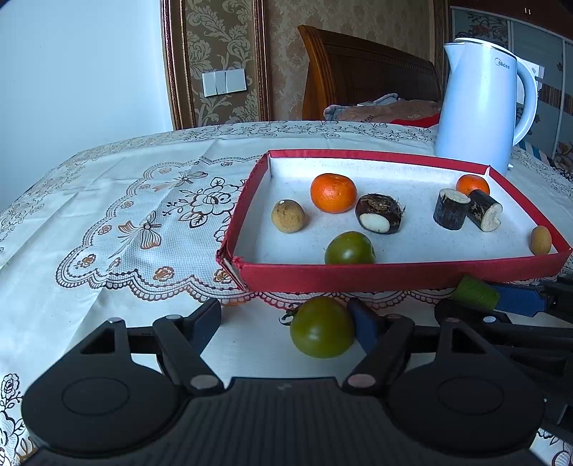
> What's the spatial distance between the tablecloth seen at (118, 201) and point (203, 157)? Use millimeters. Leave out the unit.
155
> the depth at the tablecloth seen at (118, 201)? Use millimeters. Leave out the unit.
304
> Say the depth of point (442, 150). Use millimeters. Leave out the unit.
387
> Compute the depth of point (380, 216) in camera coordinates. Use millimeters. Leave out the unit.
212
> Report the depth value at point (143, 155). Use millimeters. Leave out the unit.
457
> Which object, point (274, 124) or point (211, 207), has more distance to the camera?
point (274, 124)
> depth of point (298, 261)
Use millimeters. Leave out the unit.
203
> the depth at point (203, 157)? Use millimeters. Leave out the unit.
400
